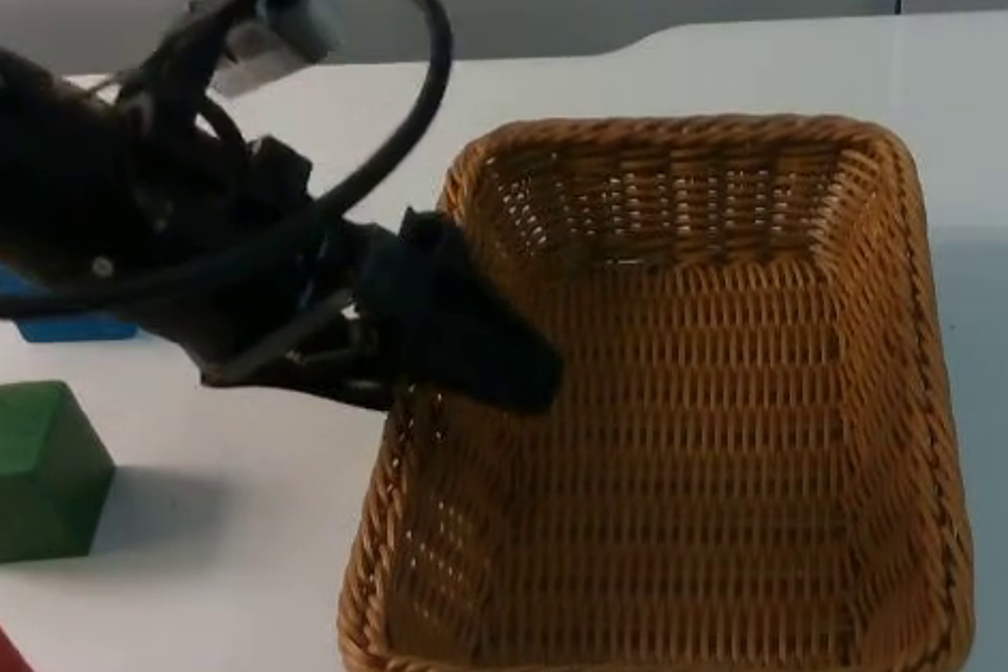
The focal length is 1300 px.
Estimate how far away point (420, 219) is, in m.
0.39
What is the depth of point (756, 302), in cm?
58.2
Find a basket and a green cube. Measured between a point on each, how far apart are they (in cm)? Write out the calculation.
Basket: pixel (720, 548), depth: about 49.1 cm
Green cube: pixel (50, 467), depth: about 48.7 cm
Gap in the image plane: about 25.0 cm
Depth gap = 49.1 - 48.7 = 0.4 cm
Total distance = sqrt(gap in the image plane^2 + depth gap^2) = sqrt(25.0^2 + 0.4^2) = 25.0 cm
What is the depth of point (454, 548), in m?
0.47
